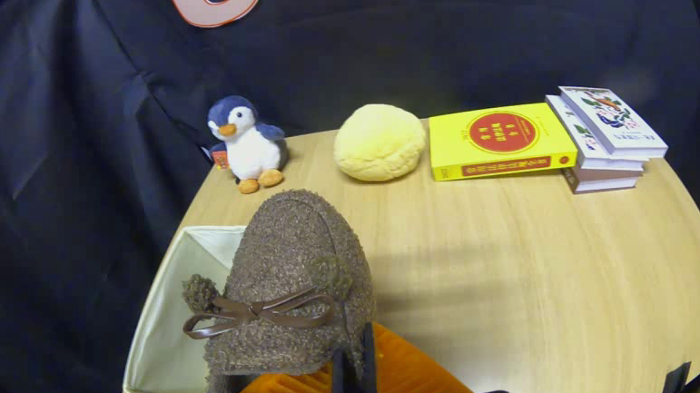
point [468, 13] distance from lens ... 50.3 centimeters
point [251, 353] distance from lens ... 10.0 centimeters
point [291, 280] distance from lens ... 13.5 centimeters
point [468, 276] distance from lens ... 38.9 centimeters
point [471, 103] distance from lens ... 68.6 centimeters
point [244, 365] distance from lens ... 9.5 centimeters
